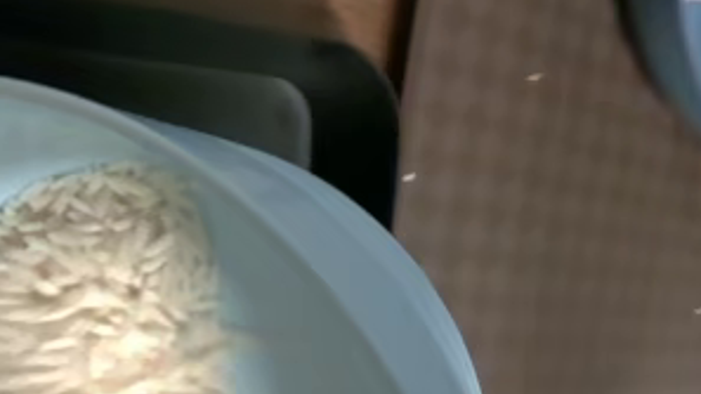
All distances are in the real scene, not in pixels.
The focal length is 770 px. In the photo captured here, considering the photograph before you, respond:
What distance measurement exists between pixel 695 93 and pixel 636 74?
43 mm

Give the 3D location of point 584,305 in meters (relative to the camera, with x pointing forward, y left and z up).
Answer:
(0.341, -0.108, -0.050)

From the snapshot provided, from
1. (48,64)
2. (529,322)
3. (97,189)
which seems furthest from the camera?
(529,322)

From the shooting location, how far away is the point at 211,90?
0.248 metres

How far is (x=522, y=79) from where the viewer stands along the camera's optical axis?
12.21 inches

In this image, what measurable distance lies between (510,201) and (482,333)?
2.21 inches

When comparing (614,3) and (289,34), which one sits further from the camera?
(614,3)

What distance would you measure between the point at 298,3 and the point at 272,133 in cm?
4.3

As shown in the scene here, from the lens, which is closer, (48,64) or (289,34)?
(48,64)

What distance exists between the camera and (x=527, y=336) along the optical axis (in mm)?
326

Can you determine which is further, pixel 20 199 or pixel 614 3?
pixel 614 3

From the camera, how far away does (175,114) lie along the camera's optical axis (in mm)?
244

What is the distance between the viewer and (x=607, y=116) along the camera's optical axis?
0.336 metres

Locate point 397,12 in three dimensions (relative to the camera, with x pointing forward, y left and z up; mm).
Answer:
(280, -18, 65)

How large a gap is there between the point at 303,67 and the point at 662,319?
0.773 feet

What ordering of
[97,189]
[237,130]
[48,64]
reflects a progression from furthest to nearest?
[237,130] → [48,64] → [97,189]

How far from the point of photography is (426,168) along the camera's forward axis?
0.954 feet

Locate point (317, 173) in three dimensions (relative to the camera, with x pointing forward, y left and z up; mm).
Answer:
(266, 10, 8)

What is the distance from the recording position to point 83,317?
137 millimetres

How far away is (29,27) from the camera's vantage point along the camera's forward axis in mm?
224

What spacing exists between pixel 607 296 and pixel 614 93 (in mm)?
94

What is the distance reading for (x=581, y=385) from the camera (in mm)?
346

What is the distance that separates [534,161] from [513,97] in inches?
1.13
